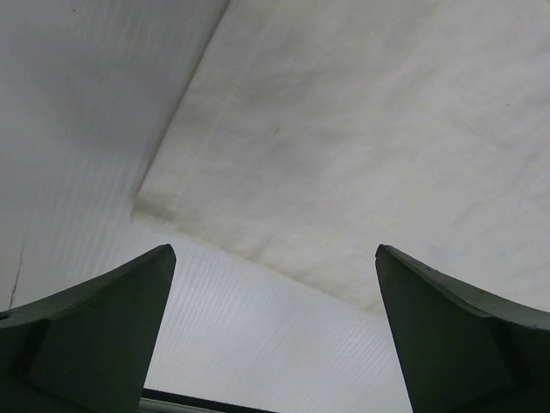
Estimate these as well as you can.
camera range to the shirt at 389,129: 19.2 centimetres
the spot at pixel 130,265 range from camera: 11.7 centimetres
far object the spot at pixel 338,373 vs the spot at pixel 247,63: The spot at pixel 338,373
the worktop at 83,129 z-depth: 17.2 centimetres
the spot at pixel 3,216 distance to camera: 18.6 centimetres
